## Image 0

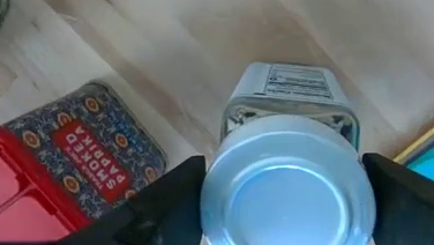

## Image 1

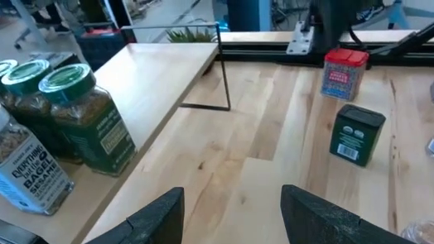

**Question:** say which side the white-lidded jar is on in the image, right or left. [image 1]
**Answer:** left

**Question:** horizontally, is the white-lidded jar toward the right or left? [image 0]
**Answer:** right

